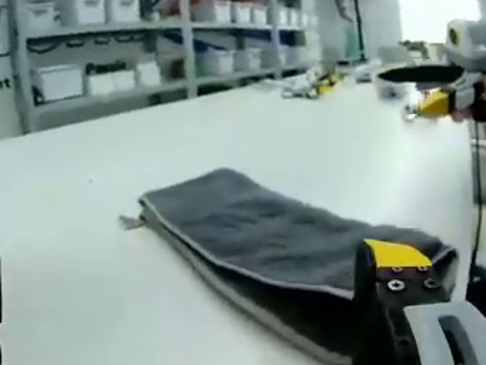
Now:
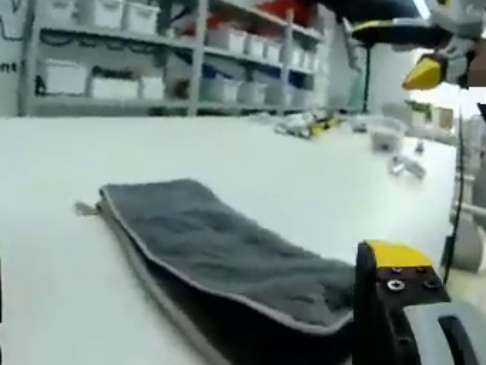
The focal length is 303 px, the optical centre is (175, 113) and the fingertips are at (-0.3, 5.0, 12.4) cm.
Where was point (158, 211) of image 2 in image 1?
[206, 210]
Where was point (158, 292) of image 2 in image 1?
[234, 294]
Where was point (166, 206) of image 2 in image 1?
[211, 202]
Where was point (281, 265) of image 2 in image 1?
[343, 243]
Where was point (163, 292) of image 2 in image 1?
[239, 294]
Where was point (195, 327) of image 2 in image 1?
[277, 318]
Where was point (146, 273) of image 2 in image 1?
[215, 278]
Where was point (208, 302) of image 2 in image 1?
[290, 296]
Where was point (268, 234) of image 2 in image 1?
[316, 211]
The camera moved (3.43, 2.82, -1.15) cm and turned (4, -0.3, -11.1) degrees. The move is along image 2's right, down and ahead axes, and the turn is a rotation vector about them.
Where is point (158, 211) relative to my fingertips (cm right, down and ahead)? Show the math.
In image 1: (206, 210)
Lens distortion: small
Without the rotation = (206, 210) rotated by (-4, 0.3, 11.1) degrees = (187, 238)
Disparity in x = 187 - 158 = 29 px
Pixels from centre = 187 - 175 = 12 px
Depth = (focal length * move right - pixels from centre * move ahead) / disparity = (303 * 3.43 - 12 * (-1.15)) / 29 = (1039.29 - (-13.8)) / 29 = 1053.09 / 29 = 36.3 cm
Right of the camera: about -2.0 cm
Down from the camera: about 12.2 cm
From the fingertips = (right, down, depth) - fingertips = (-2.0, 12.2, 36.3) - (-0.3, 5.0, 12.4) = (-1.7, 7.2, 23.9) cm
Between the fingers? no
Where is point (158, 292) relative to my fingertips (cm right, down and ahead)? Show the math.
In image 1: (234, 294)
Lens distortion: too large to triangulate
Depth by eye: about 22.7 cm
Right of the camera: about -1.4 cm
Down from the camera: about 15.4 cm
From the fingertips = (right, down, depth) - fingertips = (-1.4, 15.4, 22.7) - (-0.3, 5.0, 12.4) = (-1.1, 10.4, 10.3) cm
Between the fingers? no
